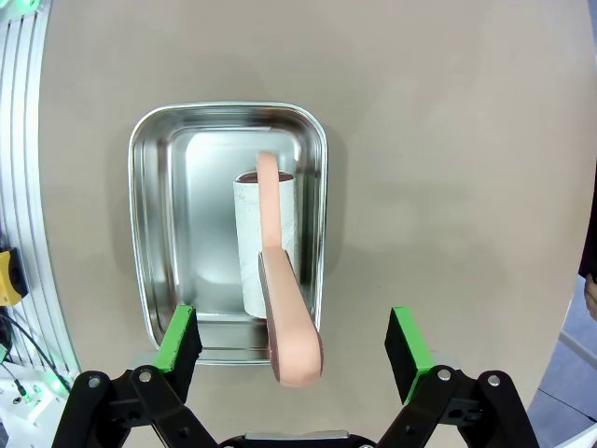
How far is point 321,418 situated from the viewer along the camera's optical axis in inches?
13.08

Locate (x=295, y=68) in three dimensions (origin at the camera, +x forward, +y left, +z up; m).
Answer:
(0.243, 0.004, 0.125)

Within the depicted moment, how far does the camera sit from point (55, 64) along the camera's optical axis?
217 millimetres

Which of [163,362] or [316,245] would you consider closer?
[163,362]

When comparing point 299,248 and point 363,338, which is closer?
point 299,248

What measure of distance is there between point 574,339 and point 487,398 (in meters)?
1.91

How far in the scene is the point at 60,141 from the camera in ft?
0.77

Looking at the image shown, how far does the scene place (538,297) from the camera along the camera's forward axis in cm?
32.4

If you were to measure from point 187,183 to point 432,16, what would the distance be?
0.26 m

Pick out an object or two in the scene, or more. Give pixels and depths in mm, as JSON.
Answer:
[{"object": "steel pan", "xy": [159, 233], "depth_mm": 244}]

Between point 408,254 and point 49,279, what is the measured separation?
0.50m

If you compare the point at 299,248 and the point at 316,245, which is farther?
the point at 299,248

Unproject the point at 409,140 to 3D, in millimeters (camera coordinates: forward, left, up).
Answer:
(265, -92, 74)

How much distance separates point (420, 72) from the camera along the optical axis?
0.25 meters

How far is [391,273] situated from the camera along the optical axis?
0.964 ft

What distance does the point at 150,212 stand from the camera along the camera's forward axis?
0.23m

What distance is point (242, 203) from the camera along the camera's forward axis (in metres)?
0.20

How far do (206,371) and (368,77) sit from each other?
30.3 centimetres
